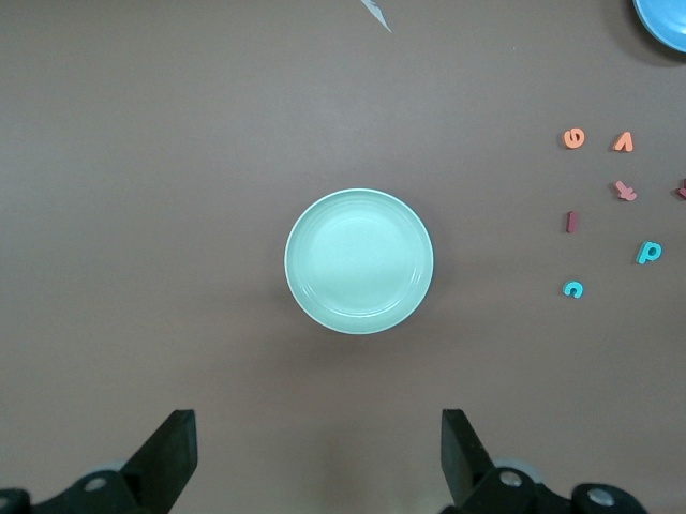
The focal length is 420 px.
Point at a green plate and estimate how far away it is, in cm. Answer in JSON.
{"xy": [358, 261], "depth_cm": 57.1}
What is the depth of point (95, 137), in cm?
55.3
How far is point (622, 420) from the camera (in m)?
0.61
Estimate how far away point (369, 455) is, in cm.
62.7
